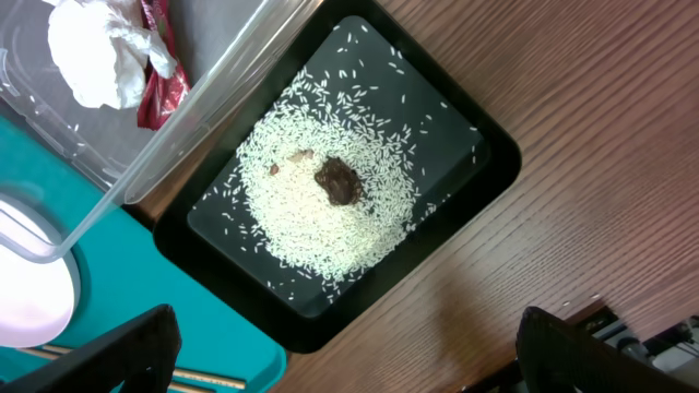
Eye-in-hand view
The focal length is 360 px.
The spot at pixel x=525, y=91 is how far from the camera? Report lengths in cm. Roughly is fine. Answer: About 28 cm.
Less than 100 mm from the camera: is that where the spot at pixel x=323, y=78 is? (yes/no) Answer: No.
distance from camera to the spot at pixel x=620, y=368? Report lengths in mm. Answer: About 62 mm.
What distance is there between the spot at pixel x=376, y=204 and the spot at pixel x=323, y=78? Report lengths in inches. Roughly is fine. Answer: About 5 in.
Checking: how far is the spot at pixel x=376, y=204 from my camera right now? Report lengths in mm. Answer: About 320 mm.
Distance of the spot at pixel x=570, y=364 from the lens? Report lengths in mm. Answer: About 73 mm.
